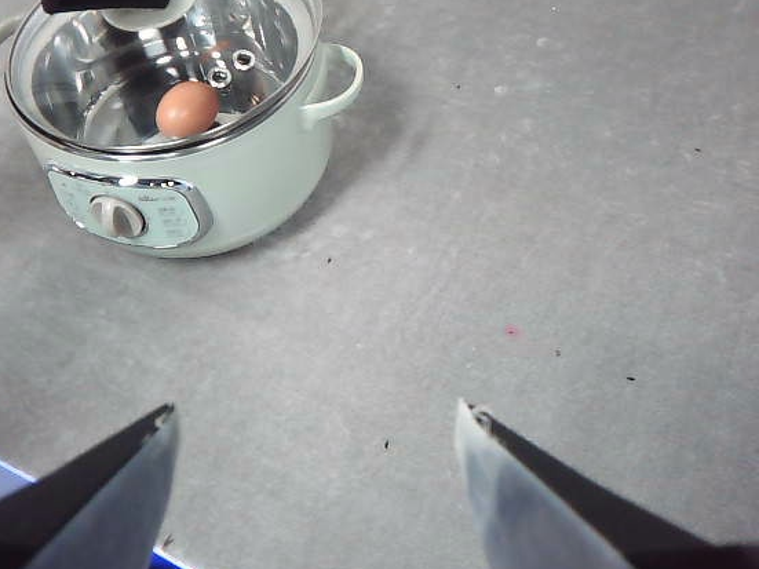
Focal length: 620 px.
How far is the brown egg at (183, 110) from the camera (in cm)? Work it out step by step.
Real size ≈ 4.8 cm
Opposite edges: (157, 110), (218, 110)
Apparent size = 218 − 157 = 61 px
Distance from the camera = focal length × real size / apparent size = 620 × 4.8 / 61 = 48.8 cm
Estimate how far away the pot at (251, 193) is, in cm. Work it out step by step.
Real size ≈ 22.2 cm
Opposite edges: (43, 167), (319, 33)
Apparent size = √((319 − 43)² + (167 − 33)²) = 307 px
Distance from the camera = focal length × real size / apparent size = 620 × 22.2 / 307 = 44.8 cm
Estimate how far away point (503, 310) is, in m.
0.49
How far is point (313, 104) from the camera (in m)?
0.45
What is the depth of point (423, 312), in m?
0.49
